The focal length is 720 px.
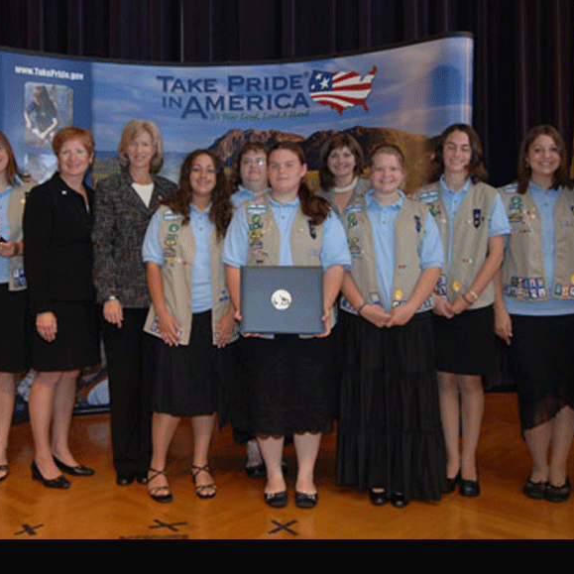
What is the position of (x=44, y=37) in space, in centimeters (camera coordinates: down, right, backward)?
(-214, -209, -589)

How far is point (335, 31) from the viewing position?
241 inches

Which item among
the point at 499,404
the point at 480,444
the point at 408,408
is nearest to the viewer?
the point at 408,408

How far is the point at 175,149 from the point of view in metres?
5.02

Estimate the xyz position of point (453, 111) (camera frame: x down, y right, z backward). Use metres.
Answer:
(-1.09, 1.03, -4.42)

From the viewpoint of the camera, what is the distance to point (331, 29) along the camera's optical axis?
19.9 feet

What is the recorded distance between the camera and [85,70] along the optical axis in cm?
474

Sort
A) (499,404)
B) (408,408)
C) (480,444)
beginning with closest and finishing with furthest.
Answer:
1. (408,408)
2. (480,444)
3. (499,404)

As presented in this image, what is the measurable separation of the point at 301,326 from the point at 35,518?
4.55ft

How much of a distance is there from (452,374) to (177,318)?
1264mm

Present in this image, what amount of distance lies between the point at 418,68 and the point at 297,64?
34.3 inches

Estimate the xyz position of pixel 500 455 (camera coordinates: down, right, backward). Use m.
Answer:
(0.91, 1.16, -4.12)

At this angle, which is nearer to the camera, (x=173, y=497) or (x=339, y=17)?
(x=173, y=497)

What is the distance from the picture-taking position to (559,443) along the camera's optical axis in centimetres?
341

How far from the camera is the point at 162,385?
10.7 feet

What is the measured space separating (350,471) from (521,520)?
0.72 meters

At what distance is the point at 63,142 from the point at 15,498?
1.65 metres

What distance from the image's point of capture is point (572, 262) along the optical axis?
10.5 ft

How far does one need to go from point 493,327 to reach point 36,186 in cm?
224

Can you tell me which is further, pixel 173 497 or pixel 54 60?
pixel 54 60

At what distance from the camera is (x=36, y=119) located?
4.58 metres

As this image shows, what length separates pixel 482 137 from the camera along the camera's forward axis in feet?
19.8

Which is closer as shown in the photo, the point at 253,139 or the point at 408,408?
the point at 408,408
